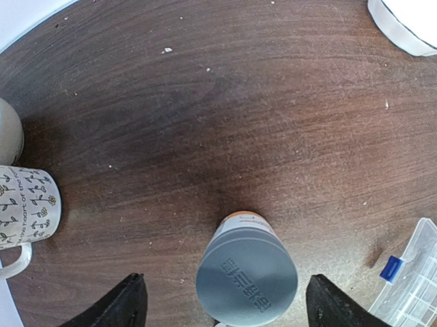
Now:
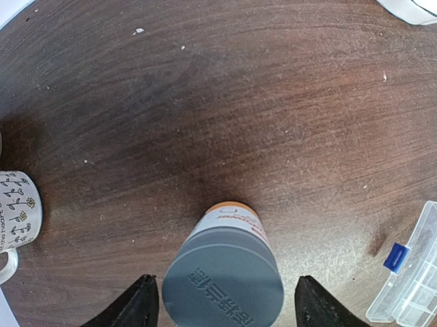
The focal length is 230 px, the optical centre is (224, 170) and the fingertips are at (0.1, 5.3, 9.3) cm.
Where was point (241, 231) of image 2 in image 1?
[262, 231]
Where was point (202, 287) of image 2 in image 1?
[231, 274]
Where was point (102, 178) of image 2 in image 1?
[126, 183]
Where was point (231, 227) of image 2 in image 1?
[254, 228]
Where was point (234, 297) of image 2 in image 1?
[257, 284]
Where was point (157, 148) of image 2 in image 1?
[180, 160]
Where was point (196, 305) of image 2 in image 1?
[225, 291]
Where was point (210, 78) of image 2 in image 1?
[232, 99]
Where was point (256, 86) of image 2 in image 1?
[272, 109]
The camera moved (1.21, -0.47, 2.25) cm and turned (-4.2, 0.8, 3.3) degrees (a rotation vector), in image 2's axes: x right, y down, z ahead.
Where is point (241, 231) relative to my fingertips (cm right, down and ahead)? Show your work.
In image 1: (262, 231)
Lens distortion: small
With the camera's turn undone = (262, 231) rotated by (4.2, -0.8, -3.3) degrees = (261, 211)
Shift in x = 261 - 241 = 20 px
Pixels from centre = 261 - 224 = 37 px
Depth = (focal length * move right - pixels from centre * move ahead) / shift = (230 * 1.21 - 37 * 2.25) / 20 = (278.3 - 83.25) / 20 = 195.05 / 20 = 9.8 cm
Right of the camera = (x - centre x) * depth / focal length = (241 - 224) * 9.8 / 230 = 0.7 cm
Down from the camera = (y - centre y) * depth / focal length = (231 - 170) * 9.8 / 230 = 2.6 cm
Offset = (right, down, depth) - fingertips = (0.7, 2.6, 9.8) - (0.1, 5.3, 9.3) = (0.6, -2.7, 0.5) cm
Between the fingers? no
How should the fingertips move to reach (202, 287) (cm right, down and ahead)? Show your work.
In image 1: (231, 274)
Lens distortion: too large to triangulate
Depth by eye ~ 8.3 cm
Right of the camera ~ -0.9 cm
Down from the camera ~ 4.6 cm
Offset = (right, down, depth) - fingertips = (-0.9, 4.6, 8.3) - (0.1, 5.3, 9.3) = (-1.0, -0.7, -1.0) cm
Between the fingers? maybe
